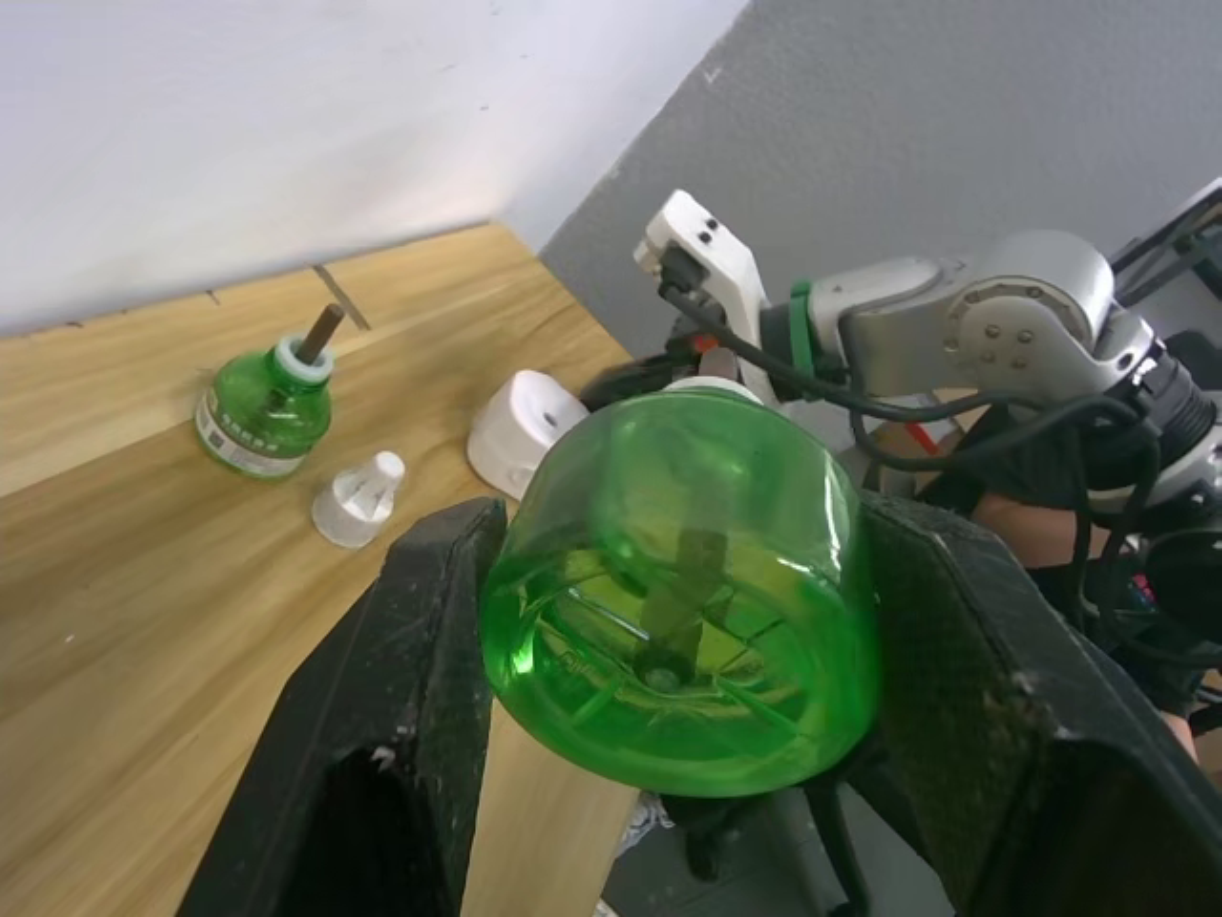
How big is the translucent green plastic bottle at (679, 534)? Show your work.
Actual size ≈ 5.1 cm
Endpoints: (679, 388), (679, 795)
Size in pixels = 795 - 388 = 407 px
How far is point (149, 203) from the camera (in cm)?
26.9
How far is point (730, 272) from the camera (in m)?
0.327
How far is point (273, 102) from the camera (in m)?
0.276
